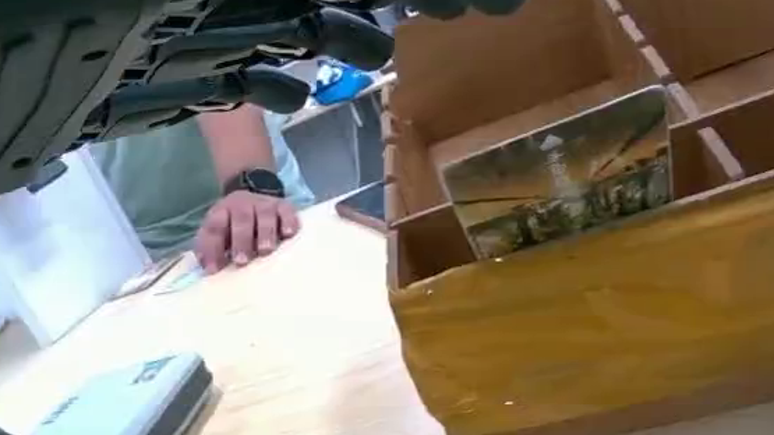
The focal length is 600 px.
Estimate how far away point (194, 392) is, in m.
0.308
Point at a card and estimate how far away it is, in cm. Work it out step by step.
Location: (559, 177)
Edge pixels: (460, 220), (669, 140)
Size in pixels = sqrt((669 - 460)**2 + (220 - 140)**2) = 224 px
Physical size ~ 5.3 cm
Depth = focal length * physical size / size in pixels = 600 * 5.3 / 224 = 14.2 cm
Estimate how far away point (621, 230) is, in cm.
15.6
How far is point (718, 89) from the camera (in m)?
0.240
